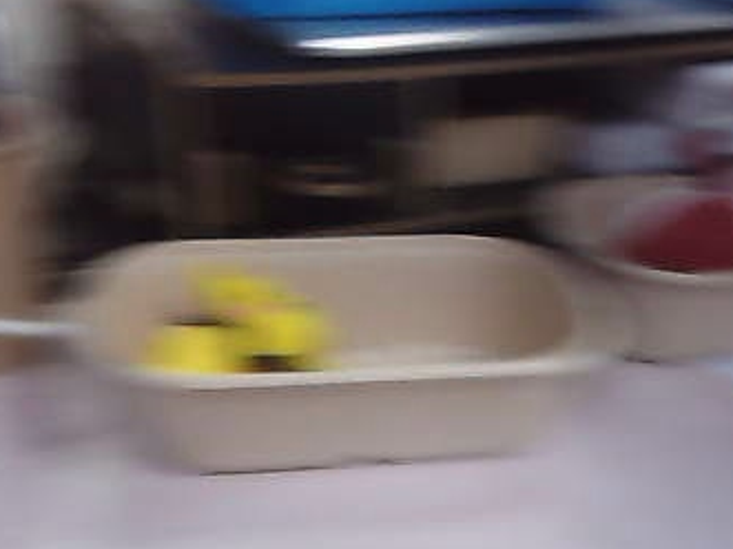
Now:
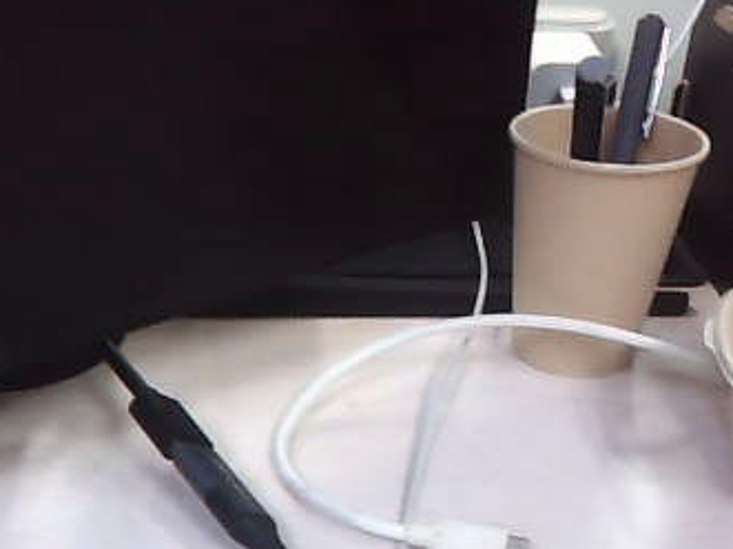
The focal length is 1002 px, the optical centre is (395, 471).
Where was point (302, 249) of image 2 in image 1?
out of view
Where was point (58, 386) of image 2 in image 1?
out of view
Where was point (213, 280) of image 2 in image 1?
out of view
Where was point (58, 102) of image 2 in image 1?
out of view
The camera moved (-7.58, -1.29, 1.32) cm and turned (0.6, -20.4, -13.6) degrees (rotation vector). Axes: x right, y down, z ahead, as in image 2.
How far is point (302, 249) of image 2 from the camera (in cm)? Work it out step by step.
Match in image 1: out of view, so can't triangulate
Estimated depth ≈ 36.7 cm
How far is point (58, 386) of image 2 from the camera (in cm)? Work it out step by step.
Match in image 1: out of view, so can't triangulate
Estimated depth ≈ 38.9 cm
